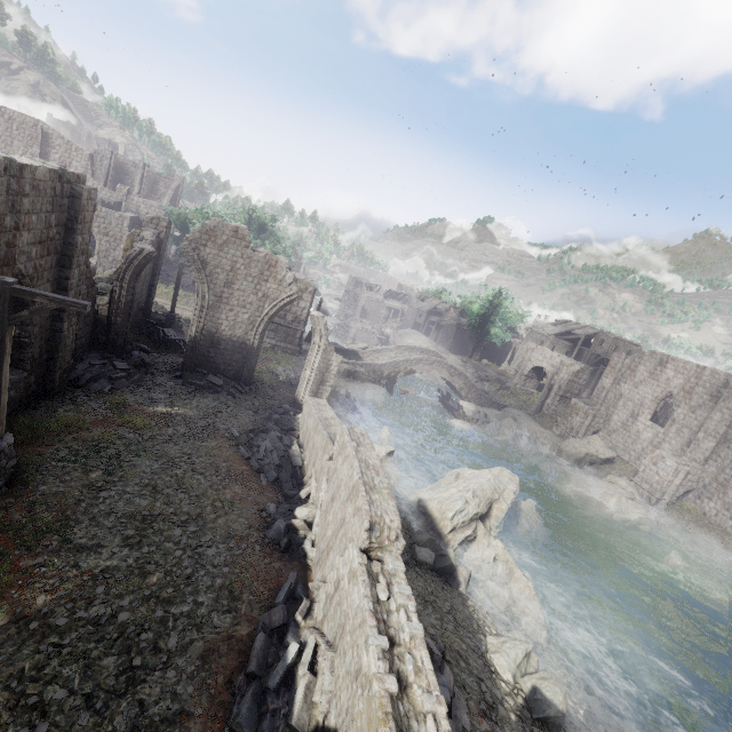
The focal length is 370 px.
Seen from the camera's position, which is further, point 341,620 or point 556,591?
point 556,591

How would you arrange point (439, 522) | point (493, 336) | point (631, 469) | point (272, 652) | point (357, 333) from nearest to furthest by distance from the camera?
point (272, 652), point (439, 522), point (631, 469), point (493, 336), point (357, 333)

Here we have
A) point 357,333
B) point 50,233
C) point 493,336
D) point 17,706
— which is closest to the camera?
point 17,706

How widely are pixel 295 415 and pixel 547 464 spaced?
2246cm

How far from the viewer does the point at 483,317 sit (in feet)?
195

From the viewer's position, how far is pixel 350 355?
37500 mm

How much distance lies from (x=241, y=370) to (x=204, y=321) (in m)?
3.04

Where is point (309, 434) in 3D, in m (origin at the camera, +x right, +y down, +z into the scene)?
(-2.20, 2.64, 14.20)

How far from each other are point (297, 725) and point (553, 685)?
7.20m

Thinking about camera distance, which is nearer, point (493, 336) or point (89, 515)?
point (89, 515)

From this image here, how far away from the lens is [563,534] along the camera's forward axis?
21.5 m

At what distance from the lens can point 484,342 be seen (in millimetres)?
68125

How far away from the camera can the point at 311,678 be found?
5.93 meters

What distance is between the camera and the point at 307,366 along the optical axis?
65.6 ft

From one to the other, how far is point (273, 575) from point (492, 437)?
2858cm

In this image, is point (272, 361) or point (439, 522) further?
point (272, 361)

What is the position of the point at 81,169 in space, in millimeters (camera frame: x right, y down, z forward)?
(-36086, -24904, 46469)

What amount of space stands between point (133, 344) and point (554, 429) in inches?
1442

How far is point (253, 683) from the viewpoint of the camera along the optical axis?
19.4 ft

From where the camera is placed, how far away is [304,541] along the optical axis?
9336 mm

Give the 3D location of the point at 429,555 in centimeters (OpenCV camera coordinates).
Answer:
(212, 634, 1225)

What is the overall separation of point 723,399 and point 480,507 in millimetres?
23993

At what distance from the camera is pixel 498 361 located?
72.1m
